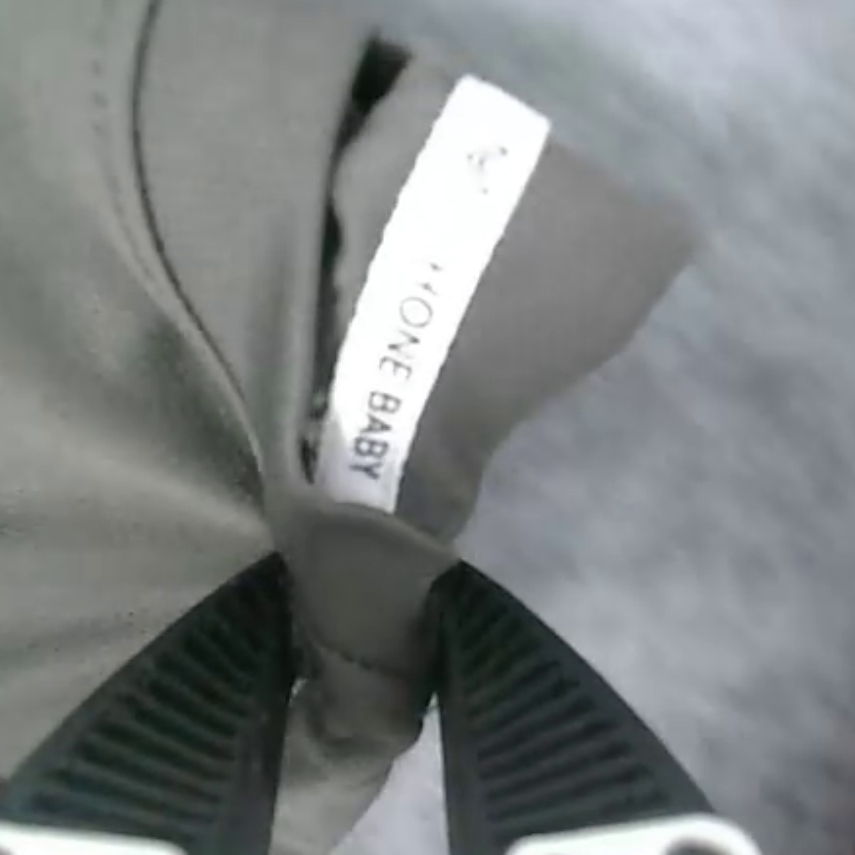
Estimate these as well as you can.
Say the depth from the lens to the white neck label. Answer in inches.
4.2 inches.
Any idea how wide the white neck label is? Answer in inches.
0.5 inches.
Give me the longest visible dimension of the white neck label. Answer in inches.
2.1 inches.
